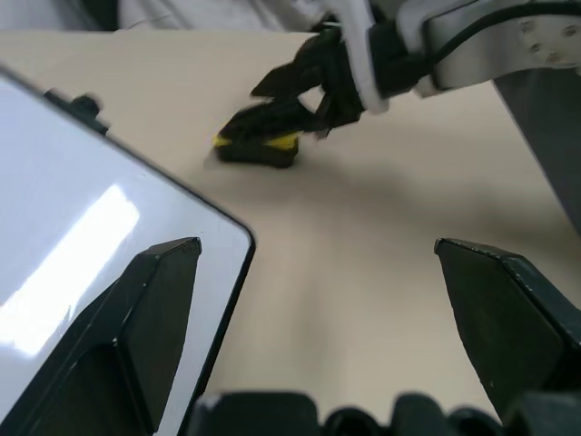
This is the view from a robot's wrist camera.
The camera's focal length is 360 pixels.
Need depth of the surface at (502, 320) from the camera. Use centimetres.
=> ~7.2 cm
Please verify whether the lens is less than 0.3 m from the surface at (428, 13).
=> yes
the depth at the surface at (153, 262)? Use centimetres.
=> ~7.4 cm
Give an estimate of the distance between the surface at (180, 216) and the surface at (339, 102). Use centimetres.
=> ~13.7 cm
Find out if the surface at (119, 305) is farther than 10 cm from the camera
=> no
